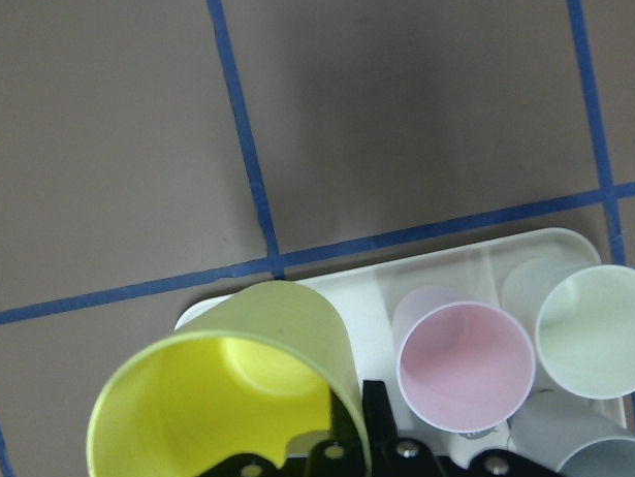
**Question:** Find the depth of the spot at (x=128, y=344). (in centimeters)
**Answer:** roughly 34.4 cm

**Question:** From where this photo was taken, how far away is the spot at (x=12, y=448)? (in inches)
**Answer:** roughly 13.9 in

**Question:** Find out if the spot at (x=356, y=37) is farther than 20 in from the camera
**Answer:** nope

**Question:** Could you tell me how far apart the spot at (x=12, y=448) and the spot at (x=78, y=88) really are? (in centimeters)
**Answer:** roughly 26.7 cm

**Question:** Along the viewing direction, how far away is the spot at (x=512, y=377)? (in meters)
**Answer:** roughly 0.268 m

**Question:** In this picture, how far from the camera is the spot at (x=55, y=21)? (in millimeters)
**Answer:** roughly 316 mm

